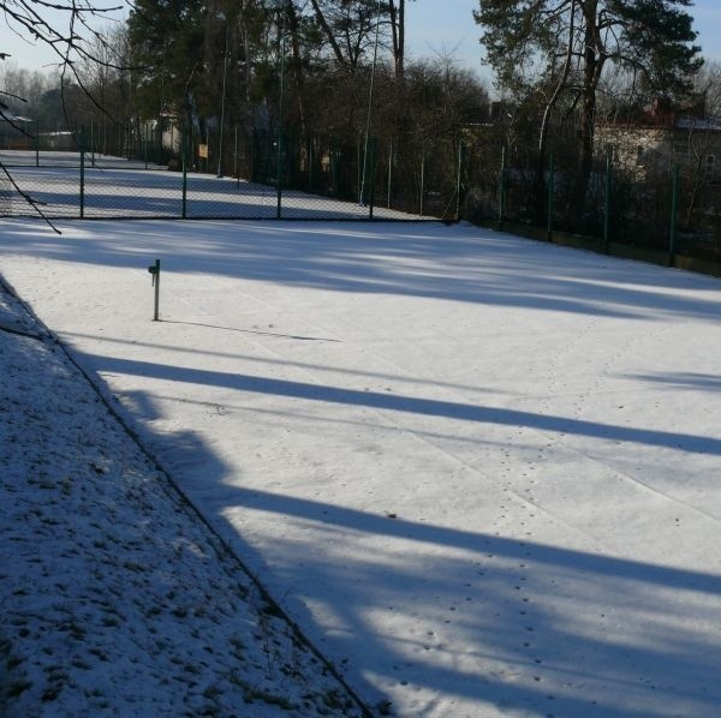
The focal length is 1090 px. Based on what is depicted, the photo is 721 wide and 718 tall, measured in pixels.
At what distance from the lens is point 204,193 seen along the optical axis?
36250mm

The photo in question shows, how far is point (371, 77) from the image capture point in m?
34.3

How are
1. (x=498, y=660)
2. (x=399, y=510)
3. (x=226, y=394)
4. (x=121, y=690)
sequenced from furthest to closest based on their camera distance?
1. (x=226, y=394)
2. (x=399, y=510)
3. (x=498, y=660)
4. (x=121, y=690)

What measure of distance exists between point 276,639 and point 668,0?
2709 cm

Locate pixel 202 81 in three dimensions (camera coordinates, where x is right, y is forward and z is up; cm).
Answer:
(-789, 5444, 1388)

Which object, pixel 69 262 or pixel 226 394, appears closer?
pixel 226 394

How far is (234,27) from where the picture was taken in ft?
167

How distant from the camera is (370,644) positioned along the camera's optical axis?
4.79 meters

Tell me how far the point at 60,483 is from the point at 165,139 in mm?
64786

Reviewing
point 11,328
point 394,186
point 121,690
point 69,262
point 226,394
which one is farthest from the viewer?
point 394,186

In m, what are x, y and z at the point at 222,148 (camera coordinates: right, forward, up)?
(-6.19, 49.03, 9.48)

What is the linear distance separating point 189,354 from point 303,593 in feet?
18.9

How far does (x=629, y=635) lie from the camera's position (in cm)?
495

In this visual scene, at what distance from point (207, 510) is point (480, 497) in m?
1.68

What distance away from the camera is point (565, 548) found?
5973 mm

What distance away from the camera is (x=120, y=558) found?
5051 millimetres

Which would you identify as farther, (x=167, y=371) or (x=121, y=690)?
(x=167, y=371)

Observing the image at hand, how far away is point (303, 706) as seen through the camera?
3.99m

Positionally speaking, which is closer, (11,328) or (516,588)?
(516,588)

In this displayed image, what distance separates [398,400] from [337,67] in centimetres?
3737

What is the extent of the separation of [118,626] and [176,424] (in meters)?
4.16

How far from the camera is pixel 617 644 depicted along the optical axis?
16.0ft

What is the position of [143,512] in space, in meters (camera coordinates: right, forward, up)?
(-1.19, 5.99, -0.84)
